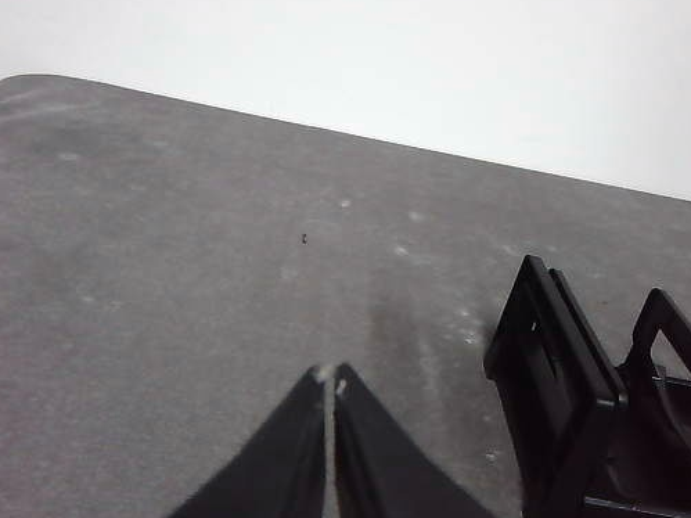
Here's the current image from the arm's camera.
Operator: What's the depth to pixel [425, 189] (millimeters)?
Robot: It's about 622mm away.
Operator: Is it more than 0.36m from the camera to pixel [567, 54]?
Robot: Yes
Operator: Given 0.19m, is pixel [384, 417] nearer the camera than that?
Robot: Yes
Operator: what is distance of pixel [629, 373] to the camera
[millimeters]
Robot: Maybe 371mm.
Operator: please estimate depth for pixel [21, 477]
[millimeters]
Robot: Looks like 256mm.
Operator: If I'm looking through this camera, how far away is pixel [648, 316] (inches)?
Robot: About 13.9in from the camera.
